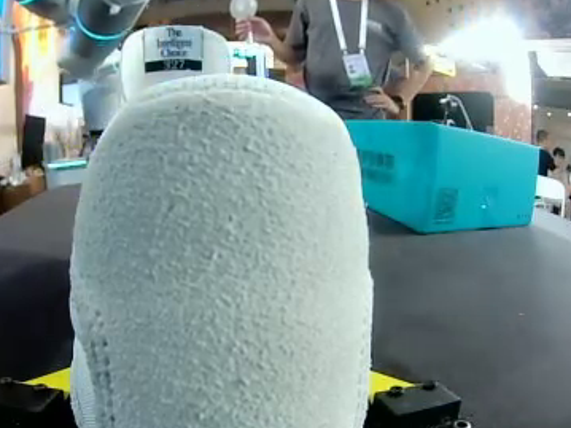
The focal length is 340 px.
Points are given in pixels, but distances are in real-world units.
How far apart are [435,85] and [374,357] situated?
666.5 cm

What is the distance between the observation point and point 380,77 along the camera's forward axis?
1.167m

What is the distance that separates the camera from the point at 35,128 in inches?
61.76

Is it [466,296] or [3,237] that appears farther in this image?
[3,237]

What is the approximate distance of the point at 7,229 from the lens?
37.1 centimetres

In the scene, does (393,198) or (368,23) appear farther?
(368,23)

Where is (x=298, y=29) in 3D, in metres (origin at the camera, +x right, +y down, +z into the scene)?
(0.082, -0.738, 1.202)

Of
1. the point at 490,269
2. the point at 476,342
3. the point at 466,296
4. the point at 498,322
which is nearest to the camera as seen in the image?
the point at 476,342

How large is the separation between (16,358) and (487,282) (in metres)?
0.384

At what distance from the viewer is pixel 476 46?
16.157 feet

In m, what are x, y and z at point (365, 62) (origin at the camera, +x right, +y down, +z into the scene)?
(0.310, -0.550, 1.121)

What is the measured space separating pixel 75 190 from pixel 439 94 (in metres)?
6.428

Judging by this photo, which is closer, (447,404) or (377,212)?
(447,404)

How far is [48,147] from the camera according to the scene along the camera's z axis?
1.732 meters

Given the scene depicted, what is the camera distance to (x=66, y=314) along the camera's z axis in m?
0.192

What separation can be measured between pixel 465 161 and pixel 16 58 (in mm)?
4823

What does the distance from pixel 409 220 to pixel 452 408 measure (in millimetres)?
390

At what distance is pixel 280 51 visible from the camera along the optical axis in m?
1.247

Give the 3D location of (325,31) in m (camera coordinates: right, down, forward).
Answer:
(0.179, -0.690, 1.135)

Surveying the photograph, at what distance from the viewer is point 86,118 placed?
1.693 metres

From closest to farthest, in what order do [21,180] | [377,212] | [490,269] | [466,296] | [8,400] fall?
[8,400], [466,296], [490,269], [377,212], [21,180]

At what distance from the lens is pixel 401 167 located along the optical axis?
0.449m

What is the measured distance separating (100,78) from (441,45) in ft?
20.038
